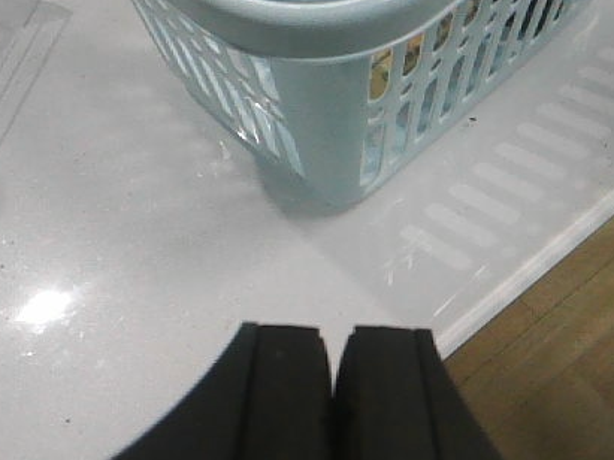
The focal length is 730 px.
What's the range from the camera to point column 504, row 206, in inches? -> 15.7 inches.
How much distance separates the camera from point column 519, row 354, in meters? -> 1.141 meters.
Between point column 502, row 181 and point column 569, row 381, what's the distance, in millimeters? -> 811 millimeters.
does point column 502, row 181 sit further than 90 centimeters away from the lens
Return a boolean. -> False
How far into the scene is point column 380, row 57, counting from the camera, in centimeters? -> 29.7 centimeters.
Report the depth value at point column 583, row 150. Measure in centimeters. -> 41.0 centimeters.
